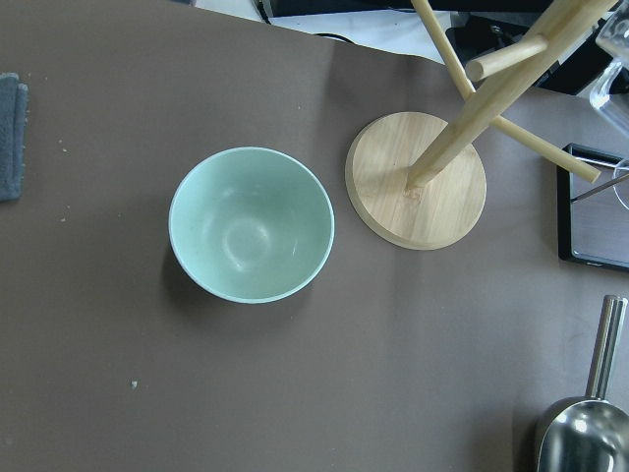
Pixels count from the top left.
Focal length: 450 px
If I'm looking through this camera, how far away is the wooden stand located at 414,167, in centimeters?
The depth is 44.3 centimeters.
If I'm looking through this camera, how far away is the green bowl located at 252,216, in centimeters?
The depth is 41.6 centimeters.
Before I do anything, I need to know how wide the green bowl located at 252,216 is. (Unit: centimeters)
It's about 13.3 centimeters across.
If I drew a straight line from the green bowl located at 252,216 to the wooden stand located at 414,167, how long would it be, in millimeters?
That's roughly 164 millimeters.
